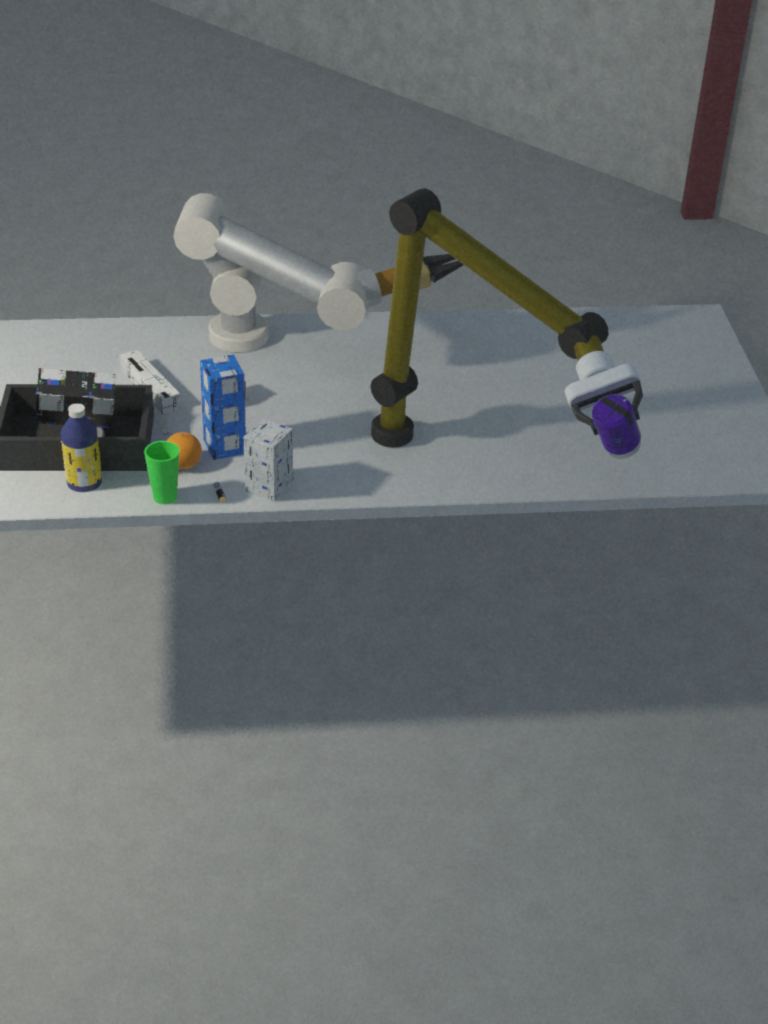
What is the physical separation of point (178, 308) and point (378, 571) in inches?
54.14

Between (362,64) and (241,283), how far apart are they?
3.093 meters

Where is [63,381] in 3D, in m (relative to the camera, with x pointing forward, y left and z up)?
(3.142, 0.639, 0.260)

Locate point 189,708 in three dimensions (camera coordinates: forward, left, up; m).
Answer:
(3.524, 0.435, -0.439)

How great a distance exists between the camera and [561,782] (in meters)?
3.387

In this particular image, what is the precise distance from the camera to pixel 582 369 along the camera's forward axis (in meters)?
2.918

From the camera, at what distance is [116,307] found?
15.941 feet

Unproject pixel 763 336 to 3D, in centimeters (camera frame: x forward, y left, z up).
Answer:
(484.8, -116.7, 54.0)

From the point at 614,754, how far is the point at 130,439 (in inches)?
49.52

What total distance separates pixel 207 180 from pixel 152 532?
6.452ft

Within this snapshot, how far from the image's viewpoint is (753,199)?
533.9cm

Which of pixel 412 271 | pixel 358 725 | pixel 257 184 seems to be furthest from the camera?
pixel 257 184

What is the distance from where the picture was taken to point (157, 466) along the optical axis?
3014 mm

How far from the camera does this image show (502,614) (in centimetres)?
380.5

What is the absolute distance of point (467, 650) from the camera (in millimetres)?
3701

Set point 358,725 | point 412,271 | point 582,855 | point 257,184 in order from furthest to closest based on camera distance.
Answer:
point 257,184
point 358,725
point 582,855
point 412,271

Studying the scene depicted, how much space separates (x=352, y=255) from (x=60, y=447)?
7.308 feet

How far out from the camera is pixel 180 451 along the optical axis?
312.7 cm

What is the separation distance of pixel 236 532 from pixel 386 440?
2.912 feet

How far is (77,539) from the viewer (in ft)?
13.042

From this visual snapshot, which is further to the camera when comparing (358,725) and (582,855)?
(358,725)
